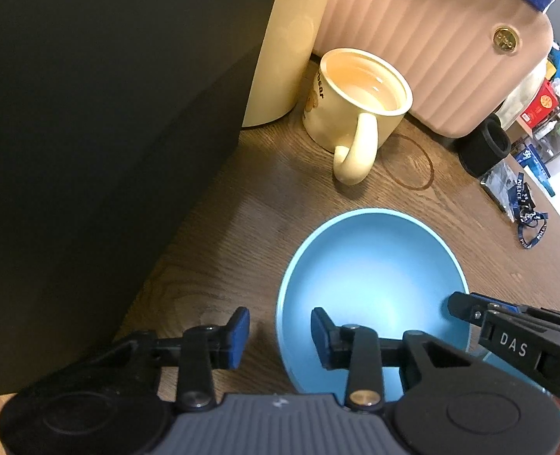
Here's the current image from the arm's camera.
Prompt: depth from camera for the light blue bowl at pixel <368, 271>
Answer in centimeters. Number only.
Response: 22.1

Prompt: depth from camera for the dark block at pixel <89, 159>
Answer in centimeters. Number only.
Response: 8.7

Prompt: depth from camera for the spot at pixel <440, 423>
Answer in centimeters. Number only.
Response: 4.3

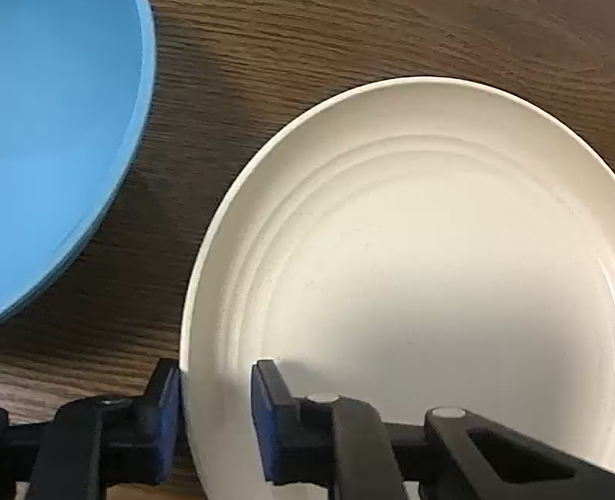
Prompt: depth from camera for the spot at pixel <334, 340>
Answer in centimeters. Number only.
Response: 18.9

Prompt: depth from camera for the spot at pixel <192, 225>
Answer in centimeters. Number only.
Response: 19.8

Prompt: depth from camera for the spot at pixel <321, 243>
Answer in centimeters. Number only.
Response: 19.4

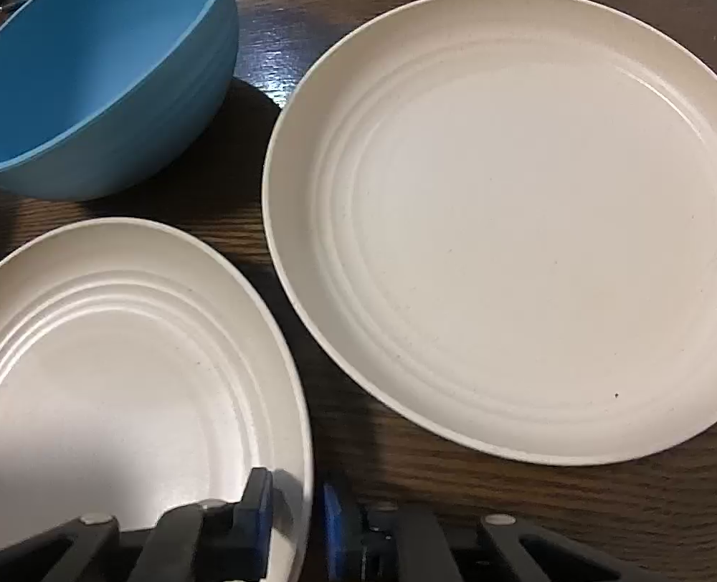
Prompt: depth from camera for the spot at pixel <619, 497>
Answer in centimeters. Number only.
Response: 15.5

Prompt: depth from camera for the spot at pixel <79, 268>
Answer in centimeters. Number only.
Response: 18.4

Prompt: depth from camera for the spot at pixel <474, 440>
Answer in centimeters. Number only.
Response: 13.7

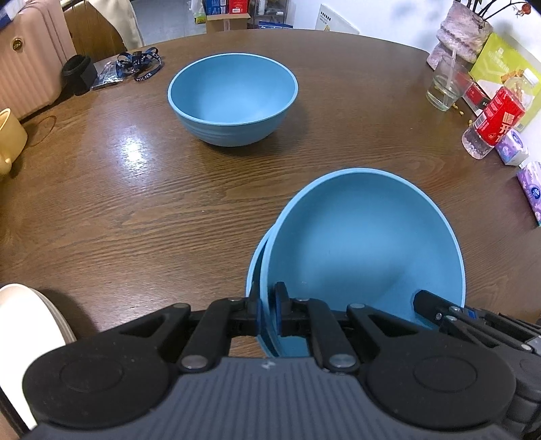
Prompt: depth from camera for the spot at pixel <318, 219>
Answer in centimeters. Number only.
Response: 17.6

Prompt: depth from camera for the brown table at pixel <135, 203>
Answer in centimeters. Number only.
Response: 26.5

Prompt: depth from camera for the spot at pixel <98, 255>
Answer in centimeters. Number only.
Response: 23.6

